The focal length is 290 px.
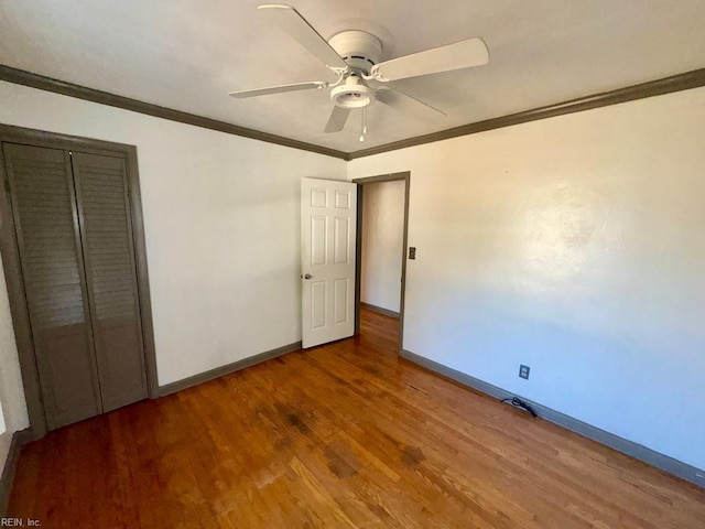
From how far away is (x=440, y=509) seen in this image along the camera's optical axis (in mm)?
1518

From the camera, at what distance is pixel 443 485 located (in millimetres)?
1661

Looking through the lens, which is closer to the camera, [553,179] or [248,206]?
[553,179]

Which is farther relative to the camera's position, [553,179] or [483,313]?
[483,313]

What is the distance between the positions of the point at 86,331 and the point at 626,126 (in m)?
3.96

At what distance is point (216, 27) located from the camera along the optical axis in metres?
1.31

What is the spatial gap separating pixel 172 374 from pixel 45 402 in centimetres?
75

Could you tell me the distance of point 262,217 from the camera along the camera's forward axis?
2.94 meters

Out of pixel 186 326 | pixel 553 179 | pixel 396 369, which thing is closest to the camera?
pixel 553 179

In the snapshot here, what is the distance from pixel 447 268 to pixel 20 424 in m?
3.41

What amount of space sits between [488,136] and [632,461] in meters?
2.56

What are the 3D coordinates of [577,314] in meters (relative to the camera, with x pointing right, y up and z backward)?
(1.66, -0.37, -2.10)

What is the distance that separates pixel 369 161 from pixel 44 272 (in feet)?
9.96

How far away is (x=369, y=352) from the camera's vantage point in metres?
3.40

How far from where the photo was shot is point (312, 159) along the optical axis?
3291mm

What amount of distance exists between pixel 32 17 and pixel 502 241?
3.07m

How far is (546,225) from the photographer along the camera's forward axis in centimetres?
220

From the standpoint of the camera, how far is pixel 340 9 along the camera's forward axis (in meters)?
1.19

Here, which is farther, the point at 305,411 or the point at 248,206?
the point at 248,206

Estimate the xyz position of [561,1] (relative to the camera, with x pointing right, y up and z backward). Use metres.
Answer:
(0.83, 1.04, -1.13)

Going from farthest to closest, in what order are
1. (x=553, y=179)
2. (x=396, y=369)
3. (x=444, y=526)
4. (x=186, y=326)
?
(x=396, y=369), (x=186, y=326), (x=553, y=179), (x=444, y=526)

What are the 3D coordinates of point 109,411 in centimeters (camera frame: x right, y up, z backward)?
(-189, -115, -222)

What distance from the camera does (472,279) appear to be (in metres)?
2.65
